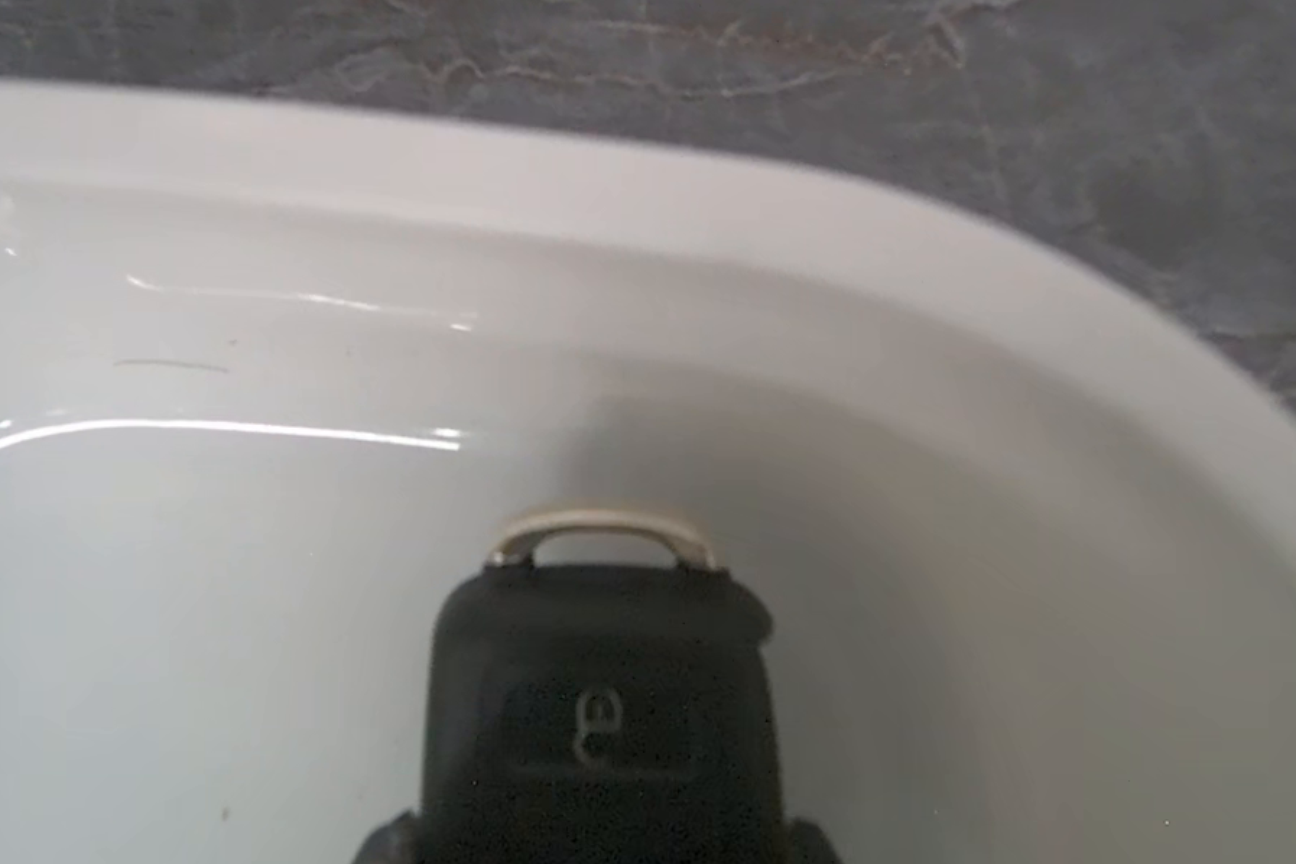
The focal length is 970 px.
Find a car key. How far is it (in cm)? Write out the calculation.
Position in the image: (597, 791)
Opposite edges: (419, 839), (783, 839)
Size in pixels = 783 - 419 = 364 px
True size ≈ 3.2 cm
Depth = focal length * true size / size in pixels = 970 * 3.2 / 364 = 8.5 cm
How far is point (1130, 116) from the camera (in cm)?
11.9
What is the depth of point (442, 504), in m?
0.111
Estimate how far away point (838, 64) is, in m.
0.122
